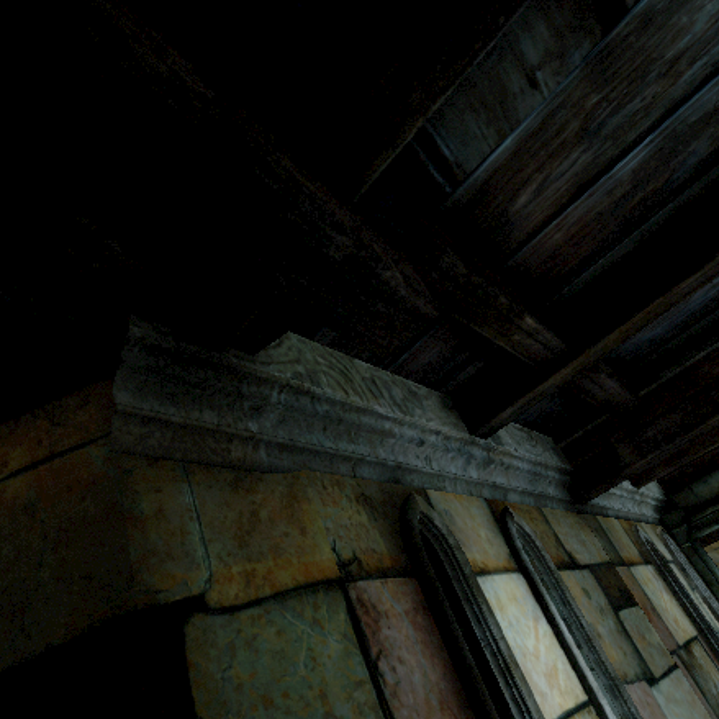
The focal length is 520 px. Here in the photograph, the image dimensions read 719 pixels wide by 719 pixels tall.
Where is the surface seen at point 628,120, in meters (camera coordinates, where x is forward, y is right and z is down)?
(2.05, 0.97, -0.85)

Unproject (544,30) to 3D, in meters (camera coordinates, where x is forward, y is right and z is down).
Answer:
(1.40, 0.45, -0.80)

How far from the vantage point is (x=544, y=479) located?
3.73m

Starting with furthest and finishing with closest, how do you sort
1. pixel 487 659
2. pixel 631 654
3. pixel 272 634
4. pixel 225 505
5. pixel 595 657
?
pixel 631 654 > pixel 595 657 > pixel 487 659 > pixel 225 505 > pixel 272 634

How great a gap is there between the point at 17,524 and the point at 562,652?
2390 mm

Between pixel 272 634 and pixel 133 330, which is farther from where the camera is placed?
pixel 133 330

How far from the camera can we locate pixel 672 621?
394 centimetres

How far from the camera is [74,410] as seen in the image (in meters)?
1.66

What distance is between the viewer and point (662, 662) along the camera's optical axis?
128 inches

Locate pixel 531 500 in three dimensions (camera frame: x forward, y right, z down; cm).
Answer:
(347, 115, 96)

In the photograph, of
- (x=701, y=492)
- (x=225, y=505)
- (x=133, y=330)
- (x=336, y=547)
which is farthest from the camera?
(x=701, y=492)

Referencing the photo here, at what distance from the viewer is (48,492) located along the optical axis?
150cm

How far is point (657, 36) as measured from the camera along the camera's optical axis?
1.83 m

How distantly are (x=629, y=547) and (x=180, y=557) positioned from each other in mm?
4292

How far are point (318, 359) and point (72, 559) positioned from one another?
3.92 ft

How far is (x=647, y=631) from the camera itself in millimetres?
3426

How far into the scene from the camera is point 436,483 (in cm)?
264

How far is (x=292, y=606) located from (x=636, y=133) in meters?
2.10

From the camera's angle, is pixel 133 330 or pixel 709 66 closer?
pixel 133 330

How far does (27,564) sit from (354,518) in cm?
108

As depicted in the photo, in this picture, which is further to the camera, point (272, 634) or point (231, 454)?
point (231, 454)

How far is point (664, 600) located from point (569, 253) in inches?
131

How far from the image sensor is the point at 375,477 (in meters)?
2.27
